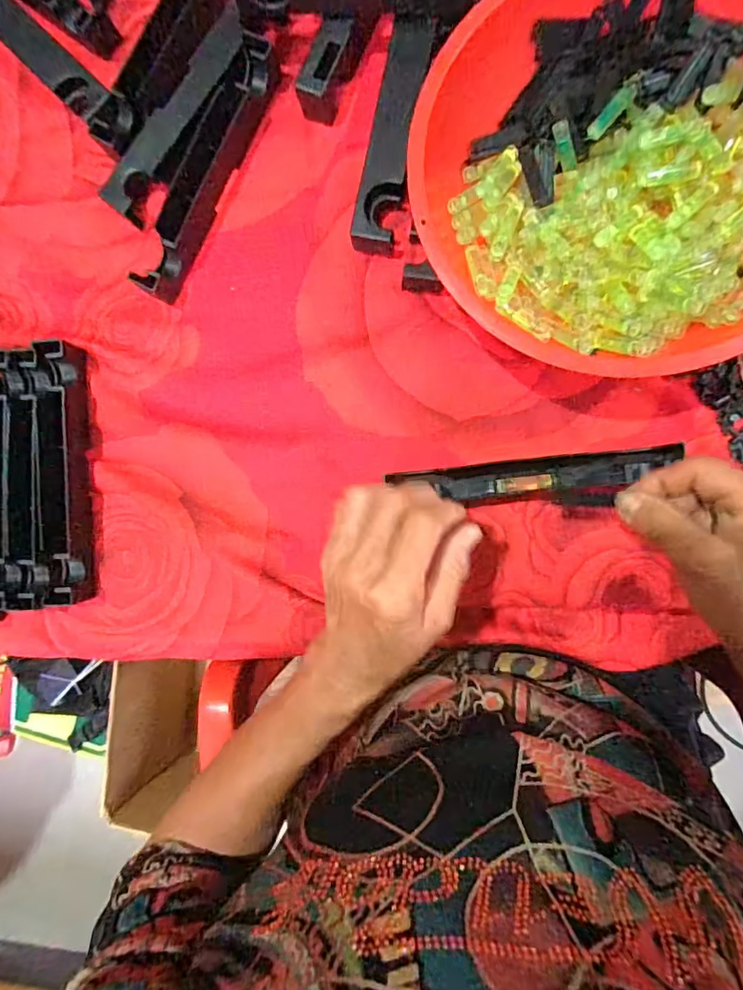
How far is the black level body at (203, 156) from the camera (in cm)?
37.5
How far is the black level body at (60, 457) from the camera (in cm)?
38.2
